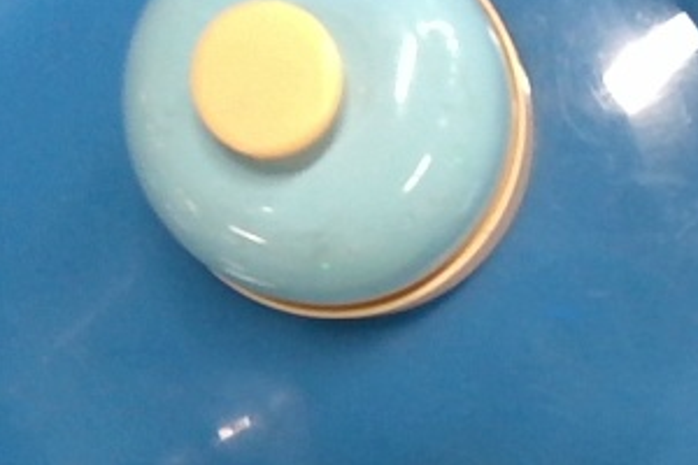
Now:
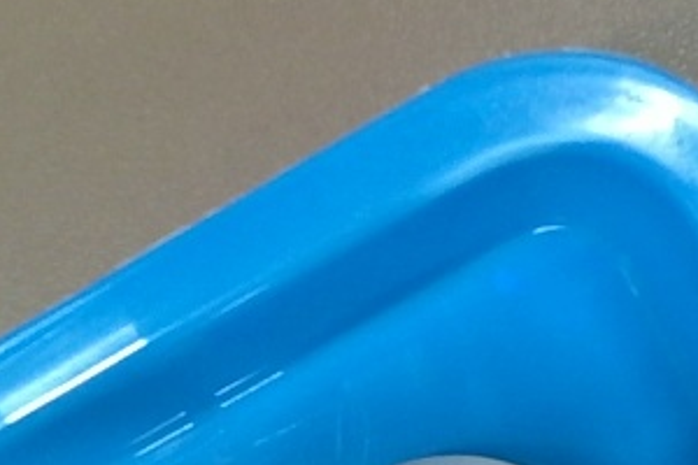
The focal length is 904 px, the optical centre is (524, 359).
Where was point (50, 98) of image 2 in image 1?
out of view
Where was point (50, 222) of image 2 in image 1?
out of view
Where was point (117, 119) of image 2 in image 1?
out of view
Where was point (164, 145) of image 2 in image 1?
out of view
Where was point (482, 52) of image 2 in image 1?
out of view
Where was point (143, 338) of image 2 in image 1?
out of view
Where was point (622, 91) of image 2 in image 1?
out of view
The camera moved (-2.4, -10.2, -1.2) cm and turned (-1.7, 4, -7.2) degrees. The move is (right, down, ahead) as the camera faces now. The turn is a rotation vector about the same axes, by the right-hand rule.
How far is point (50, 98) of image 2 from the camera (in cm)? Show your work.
Match in image 1: out of view, so can't triangulate
Estimated depth ≈ 16.1 cm
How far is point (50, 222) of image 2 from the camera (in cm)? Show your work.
Match in image 1: out of view, so can't triangulate
Estimated depth ≈ 16.3 cm
